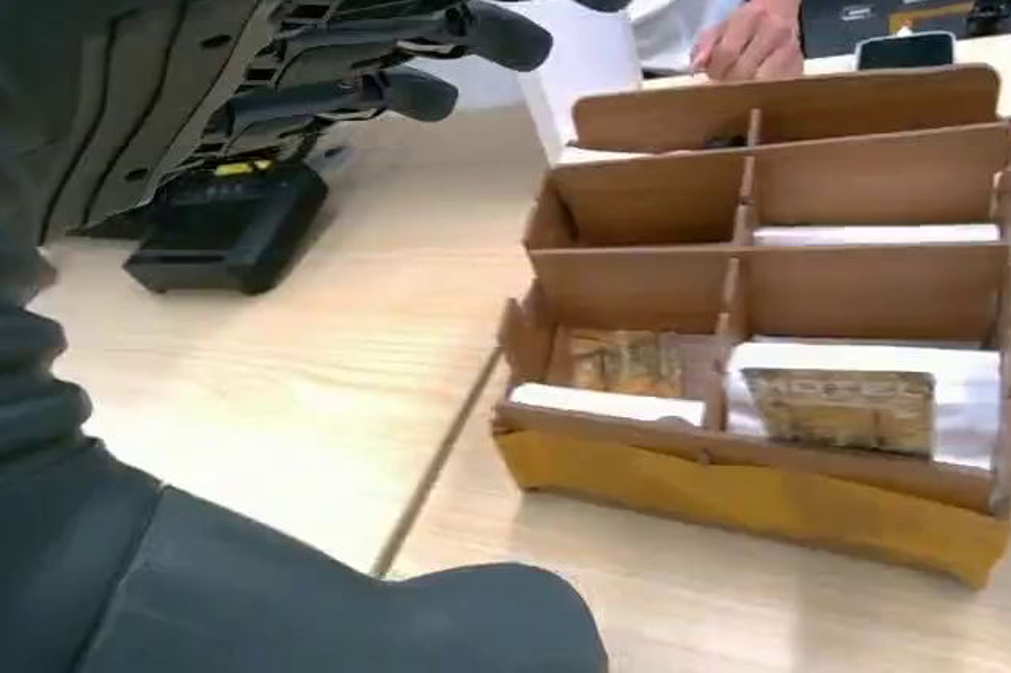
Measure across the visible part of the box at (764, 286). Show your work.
Real size: about 19.1 cm
Edge pixels: (746, 529), (780, 81)
Size in the image = sqrt((780 - 746)^2 + (529 - 81)^2) = 449 px
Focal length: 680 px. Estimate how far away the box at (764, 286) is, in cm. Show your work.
Distance = focal length * real size / size in the image = 680 * 19.1 / 449 = 28.9 cm
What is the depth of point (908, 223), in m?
0.286
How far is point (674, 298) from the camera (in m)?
0.307
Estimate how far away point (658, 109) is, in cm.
32.2
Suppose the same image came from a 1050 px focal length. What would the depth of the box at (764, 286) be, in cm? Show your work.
Distance = focal length * real size / size in the image = 1050 * 19.1 / 449 = 44.7 cm
